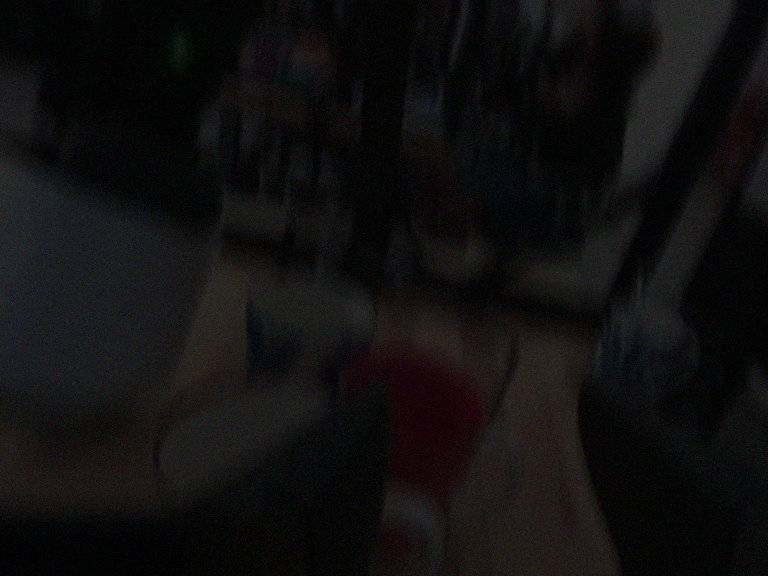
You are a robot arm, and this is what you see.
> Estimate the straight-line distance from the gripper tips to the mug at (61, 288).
~18.0cm
